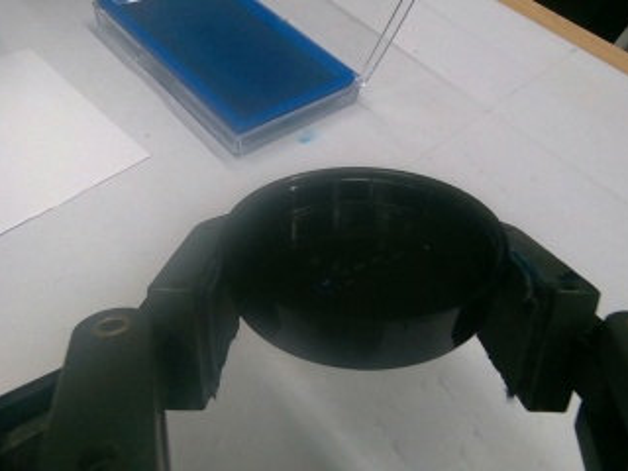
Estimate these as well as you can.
Query: Determine whether the surface at (193, 75) is positioned farther from the camera than the surface at (493, 340). Answer in JSON.
Result: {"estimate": true}
Query: Determine whether the surface at (424, 173) is positioned farther from the camera than the surface at (244, 263). Answer in JSON.
Result: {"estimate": true}
Query: Determine whether the surface at (4, 401) is positioned farther from the camera than the surface at (487, 173). Answer in JSON.
Result: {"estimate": false}
Query: If you stretched a string from the surface at (244, 263) straight to the surface at (493, 340), how long would it be, in inches? Answer in JSON.
Result: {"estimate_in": 2.2}
Query: How far from the camera would you say the surface at (42, 71) is, in inches? Answer in JSON.
Result: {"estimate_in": 8.7}
Query: What is the true 3D distance from the surface at (4, 401) to the surface at (193, 75), in inches? Answer in JSON.
Result: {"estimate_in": 7.3}
